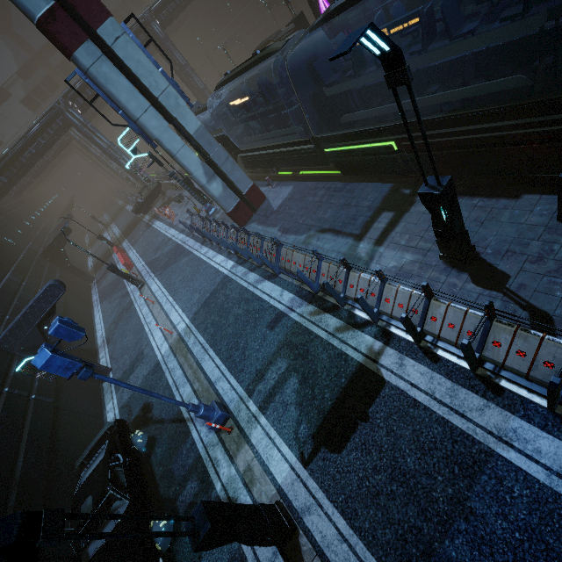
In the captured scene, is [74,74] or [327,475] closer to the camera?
[327,475]

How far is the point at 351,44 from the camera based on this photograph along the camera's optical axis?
3.53 metres

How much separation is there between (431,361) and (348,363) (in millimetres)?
1992

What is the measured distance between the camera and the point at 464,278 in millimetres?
6816

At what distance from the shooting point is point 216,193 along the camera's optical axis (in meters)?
13.9

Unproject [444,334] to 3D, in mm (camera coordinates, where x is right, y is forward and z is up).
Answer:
(3522, 6043, -1142)

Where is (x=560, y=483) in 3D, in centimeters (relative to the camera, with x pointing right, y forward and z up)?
(426, 428, -308)

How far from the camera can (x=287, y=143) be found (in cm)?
1256

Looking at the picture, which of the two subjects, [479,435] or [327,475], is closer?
[479,435]

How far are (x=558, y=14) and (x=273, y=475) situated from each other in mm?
11068

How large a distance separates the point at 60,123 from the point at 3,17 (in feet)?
231

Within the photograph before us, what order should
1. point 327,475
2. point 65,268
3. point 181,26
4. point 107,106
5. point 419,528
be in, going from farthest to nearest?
1. point 107,106
2. point 181,26
3. point 65,268
4. point 327,475
5. point 419,528

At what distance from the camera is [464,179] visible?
32.0 feet

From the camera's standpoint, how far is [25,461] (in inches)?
343

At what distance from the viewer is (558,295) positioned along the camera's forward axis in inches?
219

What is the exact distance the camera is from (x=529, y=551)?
13.5 ft

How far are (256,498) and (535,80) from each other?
11253mm

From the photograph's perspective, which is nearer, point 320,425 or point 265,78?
point 320,425

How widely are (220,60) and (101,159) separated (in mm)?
27225

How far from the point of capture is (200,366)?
11023mm

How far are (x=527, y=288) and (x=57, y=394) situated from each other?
17.2 metres

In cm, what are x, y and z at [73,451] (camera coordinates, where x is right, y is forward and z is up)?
(-771, 1043, -634)

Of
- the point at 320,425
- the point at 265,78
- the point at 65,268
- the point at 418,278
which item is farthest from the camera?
the point at 65,268
